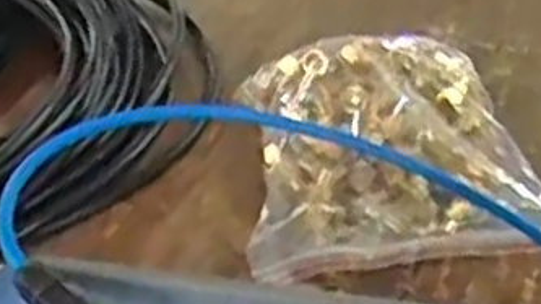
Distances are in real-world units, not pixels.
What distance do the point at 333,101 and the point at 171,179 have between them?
12.2 cm

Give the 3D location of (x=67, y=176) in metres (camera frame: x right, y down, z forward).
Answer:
(-0.139, 0.017, 0.754)

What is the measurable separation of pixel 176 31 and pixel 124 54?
93mm

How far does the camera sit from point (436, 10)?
965 mm

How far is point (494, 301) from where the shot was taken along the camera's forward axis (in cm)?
63.8

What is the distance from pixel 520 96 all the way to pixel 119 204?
31.2 centimetres

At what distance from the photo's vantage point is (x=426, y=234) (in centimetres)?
63.6

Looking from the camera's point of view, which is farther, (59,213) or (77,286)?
(59,213)

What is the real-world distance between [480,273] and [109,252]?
0.234 m

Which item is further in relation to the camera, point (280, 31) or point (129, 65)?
point (280, 31)

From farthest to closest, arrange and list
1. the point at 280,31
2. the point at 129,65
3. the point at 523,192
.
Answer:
the point at 280,31
the point at 129,65
the point at 523,192

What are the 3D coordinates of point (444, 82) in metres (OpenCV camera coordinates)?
(0.116, -0.047, 0.732)

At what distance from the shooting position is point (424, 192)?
679 millimetres

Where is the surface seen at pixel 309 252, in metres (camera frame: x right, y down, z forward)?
(0.022, 0.058, 0.631)

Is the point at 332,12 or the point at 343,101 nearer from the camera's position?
the point at 343,101

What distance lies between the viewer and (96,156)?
758 millimetres

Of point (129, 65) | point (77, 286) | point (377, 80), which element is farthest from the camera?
point (129, 65)

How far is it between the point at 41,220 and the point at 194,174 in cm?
10.4

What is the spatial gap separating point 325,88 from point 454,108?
91 mm

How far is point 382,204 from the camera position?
682 mm

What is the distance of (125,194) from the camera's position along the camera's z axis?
0.743 metres

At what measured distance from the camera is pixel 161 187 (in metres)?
0.733

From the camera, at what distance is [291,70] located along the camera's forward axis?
0.772 metres
